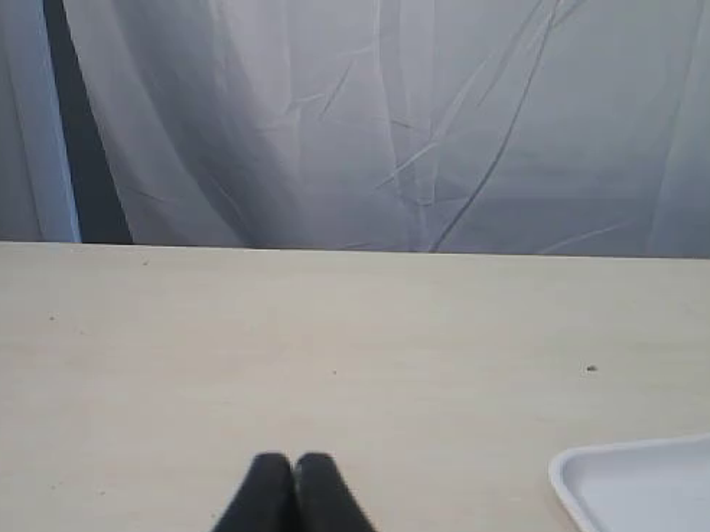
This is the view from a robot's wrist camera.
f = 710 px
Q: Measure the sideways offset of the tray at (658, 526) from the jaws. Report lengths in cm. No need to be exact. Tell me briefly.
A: Roughly 19 centimeters right for the tray at (658, 526).
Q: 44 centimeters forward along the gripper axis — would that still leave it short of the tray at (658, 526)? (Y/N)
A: N
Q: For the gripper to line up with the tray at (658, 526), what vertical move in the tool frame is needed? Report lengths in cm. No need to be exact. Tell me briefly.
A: That's 16 centimeters down, gripper frame.
